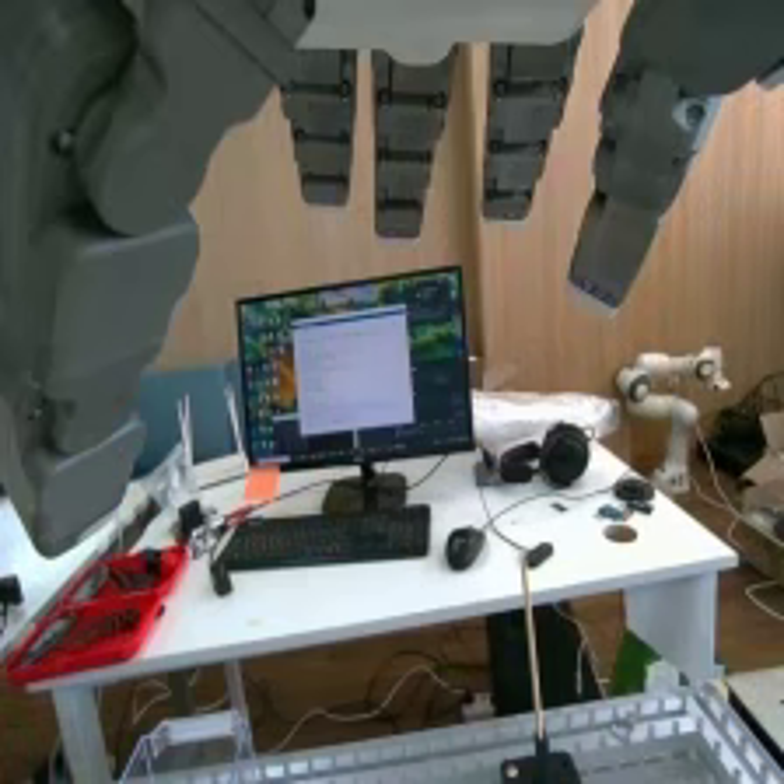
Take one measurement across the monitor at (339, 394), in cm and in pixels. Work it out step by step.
Actual size ≈ 52.5 cm
Edge pixels: (247, 403), (467, 382)
Apparent size = √((467 − 247)² + (403 − 382)²) = 221 px
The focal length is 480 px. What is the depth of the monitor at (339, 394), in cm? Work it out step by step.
Distance from the camera = focal length × actual size ÷ apparent size = 480 × 52.5 ÷ 221 = 114.0 cm
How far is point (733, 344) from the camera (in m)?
2.80
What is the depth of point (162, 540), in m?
1.11
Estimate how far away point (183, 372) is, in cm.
252.1
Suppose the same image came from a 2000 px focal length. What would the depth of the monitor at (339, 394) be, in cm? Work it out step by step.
Distance from the camera = focal length × actual size ÷ apparent size = 2000 × 52.5 ÷ 221 = 475.1 cm
